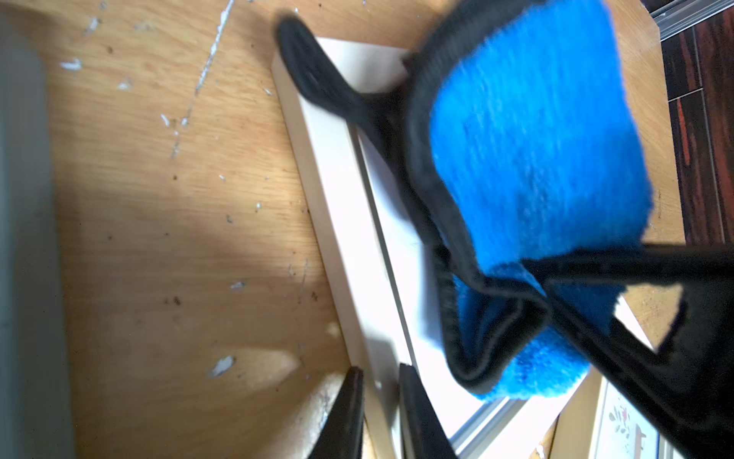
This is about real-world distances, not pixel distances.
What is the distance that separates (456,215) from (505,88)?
3.7cm

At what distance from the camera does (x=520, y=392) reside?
0.103 metres

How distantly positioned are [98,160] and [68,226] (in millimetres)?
19

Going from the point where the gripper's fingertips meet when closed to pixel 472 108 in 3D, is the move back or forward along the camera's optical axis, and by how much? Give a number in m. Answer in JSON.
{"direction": "back", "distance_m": 0.020}

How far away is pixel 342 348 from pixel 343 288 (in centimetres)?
2.8

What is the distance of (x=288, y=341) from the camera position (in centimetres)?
9.6

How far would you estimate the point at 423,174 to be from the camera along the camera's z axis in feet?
0.260

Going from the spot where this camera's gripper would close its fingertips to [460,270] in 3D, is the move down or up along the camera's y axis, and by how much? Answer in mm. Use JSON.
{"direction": "up", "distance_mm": 37}

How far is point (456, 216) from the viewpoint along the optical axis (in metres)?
0.084

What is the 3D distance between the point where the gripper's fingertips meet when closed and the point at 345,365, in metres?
0.016

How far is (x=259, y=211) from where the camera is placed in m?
0.094

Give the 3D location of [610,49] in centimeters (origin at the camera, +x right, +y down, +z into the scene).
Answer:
(6.9, -4.9, 7.4)

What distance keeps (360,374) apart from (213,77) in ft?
0.354

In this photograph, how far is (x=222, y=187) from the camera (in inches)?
3.51

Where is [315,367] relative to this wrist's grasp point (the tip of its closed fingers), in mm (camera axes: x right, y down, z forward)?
(-22, 0, 5)

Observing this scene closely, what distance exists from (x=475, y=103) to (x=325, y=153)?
0.051 m

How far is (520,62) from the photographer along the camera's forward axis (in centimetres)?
7.3

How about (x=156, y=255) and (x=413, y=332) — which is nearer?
(x=156, y=255)

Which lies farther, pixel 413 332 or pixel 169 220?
pixel 413 332

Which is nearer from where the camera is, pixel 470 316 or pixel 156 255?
pixel 156 255

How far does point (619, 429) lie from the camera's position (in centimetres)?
19.0

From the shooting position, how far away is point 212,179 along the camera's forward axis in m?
0.088

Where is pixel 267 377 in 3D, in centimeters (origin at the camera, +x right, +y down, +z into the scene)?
(-3.7, 4.9, 9.1)

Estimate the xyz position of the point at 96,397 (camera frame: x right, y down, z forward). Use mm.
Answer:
(-75, 43, 70)
